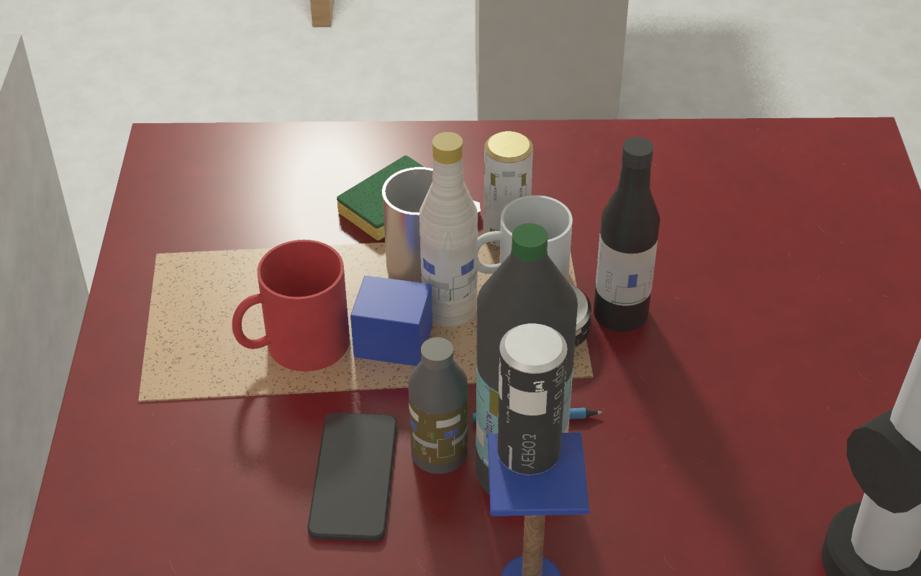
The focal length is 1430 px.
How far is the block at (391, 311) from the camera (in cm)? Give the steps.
Real size ≈ 8.7 cm
Endpoints: (385, 361), (396, 279)
Apparent size = √((396 − 385)² + (361 − 279)²) = 83 px
Distance from the camera = focal length × real size / apparent size = 1430 × 8.7 / 83 = 149.9 cm
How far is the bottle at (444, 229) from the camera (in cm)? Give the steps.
Real size ≈ 5.9 cm
Endpoints: (419, 229), (477, 229)
Apparent size = 477 − 419 = 58 px
Distance from the camera = focal length × real size / apparent size = 1430 × 5.9 / 58 = 145.5 cm
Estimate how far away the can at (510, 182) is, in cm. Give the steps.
Real size ≈ 5.1 cm
Endpoints: (484, 182), (531, 183)
Apparent size = √((531 − 484)² + (183 − 182)²) = 47 px
Distance from the camera = focal length × real size / apparent size = 1430 × 5.1 / 47 = 155.2 cm
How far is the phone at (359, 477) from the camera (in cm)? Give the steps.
Real size ≈ 7.4 cm
Endpoints: (316, 473), (391, 481)
Apparent size = √((391 − 316)² + (481 − 473)²) = 75 px
Distance from the camera = focal length × real size / apparent size = 1430 × 7.4 / 75 = 141.1 cm
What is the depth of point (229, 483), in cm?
140.2
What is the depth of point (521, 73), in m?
2.931
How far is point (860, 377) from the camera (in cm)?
149.9
